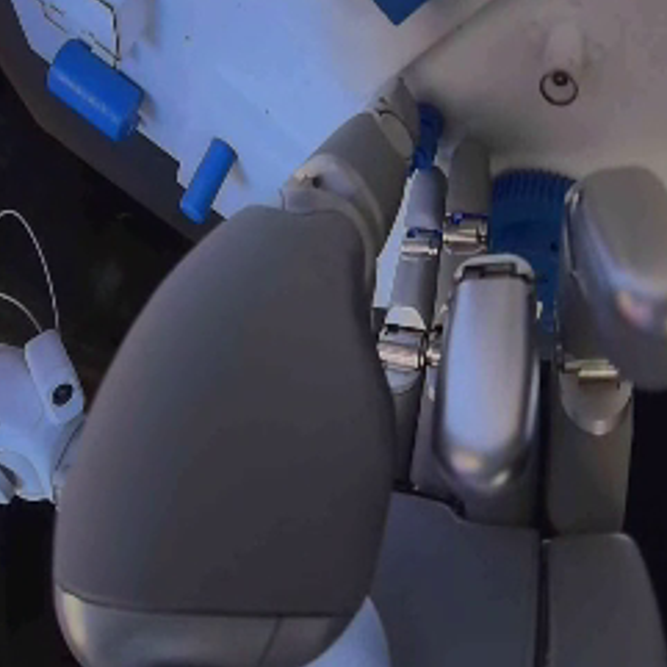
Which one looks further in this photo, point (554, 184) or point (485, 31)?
point (554, 184)

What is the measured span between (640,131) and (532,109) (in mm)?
35

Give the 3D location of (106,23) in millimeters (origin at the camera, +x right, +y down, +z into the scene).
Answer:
(-100, -105, 124)

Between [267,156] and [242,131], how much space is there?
19 millimetres

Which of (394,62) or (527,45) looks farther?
(394,62)

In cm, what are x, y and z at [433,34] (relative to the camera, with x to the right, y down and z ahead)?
(2.8, -6.6, 8.9)

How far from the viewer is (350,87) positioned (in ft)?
0.420

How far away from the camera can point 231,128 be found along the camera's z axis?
0.200 meters

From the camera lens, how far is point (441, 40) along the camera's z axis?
93mm

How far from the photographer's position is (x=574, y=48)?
7.4 centimetres

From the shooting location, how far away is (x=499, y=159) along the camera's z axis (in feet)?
0.424

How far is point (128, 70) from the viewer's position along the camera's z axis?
19.6 centimetres

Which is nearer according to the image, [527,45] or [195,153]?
[527,45]

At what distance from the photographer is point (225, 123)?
198 millimetres

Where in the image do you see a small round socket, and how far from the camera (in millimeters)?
[560, 89], 74 millimeters

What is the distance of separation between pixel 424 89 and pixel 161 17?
125mm

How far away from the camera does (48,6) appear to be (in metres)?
0.135
